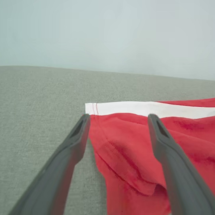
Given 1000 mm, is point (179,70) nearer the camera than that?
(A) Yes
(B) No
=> A
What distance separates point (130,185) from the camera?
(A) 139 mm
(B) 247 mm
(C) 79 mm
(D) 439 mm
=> A
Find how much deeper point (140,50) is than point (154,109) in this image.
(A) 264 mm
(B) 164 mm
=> A
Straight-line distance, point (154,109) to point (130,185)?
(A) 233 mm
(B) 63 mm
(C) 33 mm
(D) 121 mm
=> D
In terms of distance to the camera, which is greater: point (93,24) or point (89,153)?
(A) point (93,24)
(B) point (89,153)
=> A
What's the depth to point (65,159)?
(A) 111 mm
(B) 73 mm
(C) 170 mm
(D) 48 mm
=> B
